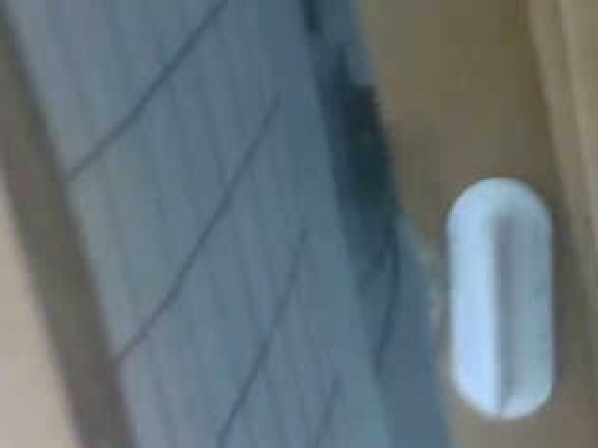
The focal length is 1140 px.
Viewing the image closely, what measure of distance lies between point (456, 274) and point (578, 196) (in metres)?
0.024

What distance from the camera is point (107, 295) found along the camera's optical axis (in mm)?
227

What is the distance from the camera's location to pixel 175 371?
22.6cm

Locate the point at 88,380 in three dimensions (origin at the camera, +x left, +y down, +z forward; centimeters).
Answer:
(4.2, 3.2, 23.1)

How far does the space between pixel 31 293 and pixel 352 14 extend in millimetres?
88

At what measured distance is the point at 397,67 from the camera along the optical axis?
0.186 metres

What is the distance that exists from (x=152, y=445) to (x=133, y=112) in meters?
0.068

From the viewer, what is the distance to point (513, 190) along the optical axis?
0.602ft

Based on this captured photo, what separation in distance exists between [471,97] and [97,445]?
0.108 meters

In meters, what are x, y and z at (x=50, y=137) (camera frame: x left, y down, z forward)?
(0.048, -0.017, 0.220)

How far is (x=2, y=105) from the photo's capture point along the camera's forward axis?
0.220 meters

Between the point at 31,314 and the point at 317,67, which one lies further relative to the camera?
the point at 31,314

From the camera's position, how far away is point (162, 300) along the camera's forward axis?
8.76 inches

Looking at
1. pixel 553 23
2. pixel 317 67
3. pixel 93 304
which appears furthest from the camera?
pixel 93 304

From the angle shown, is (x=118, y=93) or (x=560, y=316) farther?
(x=118, y=93)

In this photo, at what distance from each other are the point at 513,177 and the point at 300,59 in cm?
4.1

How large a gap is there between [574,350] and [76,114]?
0.101 m

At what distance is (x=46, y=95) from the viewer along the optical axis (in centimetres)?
21.8

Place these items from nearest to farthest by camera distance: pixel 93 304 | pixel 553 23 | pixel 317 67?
pixel 553 23 < pixel 317 67 < pixel 93 304

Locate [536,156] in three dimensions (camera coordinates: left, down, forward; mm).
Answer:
(-38, -11, 181)

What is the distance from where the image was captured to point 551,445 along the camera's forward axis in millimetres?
193

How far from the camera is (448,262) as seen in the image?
0.191m

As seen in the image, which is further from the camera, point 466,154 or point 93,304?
point 93,304
